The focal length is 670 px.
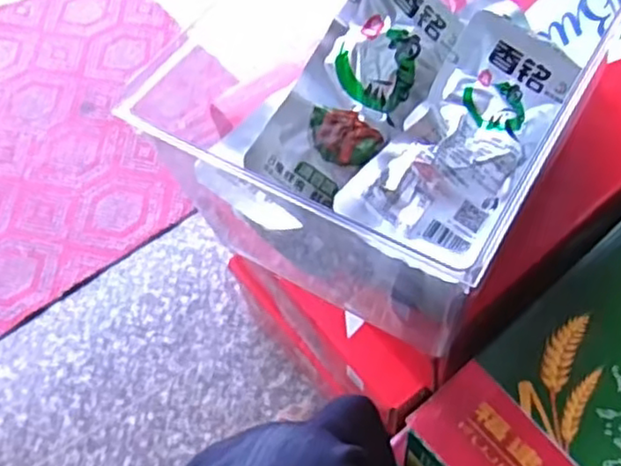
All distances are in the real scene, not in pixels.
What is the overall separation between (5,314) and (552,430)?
68.8cm

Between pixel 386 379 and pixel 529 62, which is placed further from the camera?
pixel 386 379

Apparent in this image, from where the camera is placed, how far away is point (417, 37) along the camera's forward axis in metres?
0.407

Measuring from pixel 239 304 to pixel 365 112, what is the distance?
469mm

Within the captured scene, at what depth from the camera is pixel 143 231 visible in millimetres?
884

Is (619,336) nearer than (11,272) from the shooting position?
Yes

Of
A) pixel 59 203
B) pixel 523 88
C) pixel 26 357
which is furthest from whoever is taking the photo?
pixel 59 203

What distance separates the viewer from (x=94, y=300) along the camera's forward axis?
83.8cm

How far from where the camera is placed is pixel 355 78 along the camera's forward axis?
1.275 feet

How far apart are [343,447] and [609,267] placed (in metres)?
0.220

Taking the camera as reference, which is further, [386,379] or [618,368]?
[386,379]

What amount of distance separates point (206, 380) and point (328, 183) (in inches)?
18.13

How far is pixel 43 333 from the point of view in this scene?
2.703 feet

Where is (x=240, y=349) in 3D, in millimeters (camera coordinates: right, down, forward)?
(-79, 134, 787)

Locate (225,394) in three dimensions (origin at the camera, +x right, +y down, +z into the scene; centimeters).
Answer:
(-9.2, 17.9, 76.2)

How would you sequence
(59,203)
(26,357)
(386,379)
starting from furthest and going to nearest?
(59,203)
(26,357)
(386,379)

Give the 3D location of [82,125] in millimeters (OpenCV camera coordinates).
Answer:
(-318, -151, 985)

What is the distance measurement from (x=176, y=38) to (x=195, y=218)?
0.337 m

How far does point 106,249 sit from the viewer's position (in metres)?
0.872

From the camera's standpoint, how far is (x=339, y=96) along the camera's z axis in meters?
0.387

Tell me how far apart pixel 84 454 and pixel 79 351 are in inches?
4.69

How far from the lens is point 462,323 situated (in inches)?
16.48

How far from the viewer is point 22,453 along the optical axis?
75.4cm
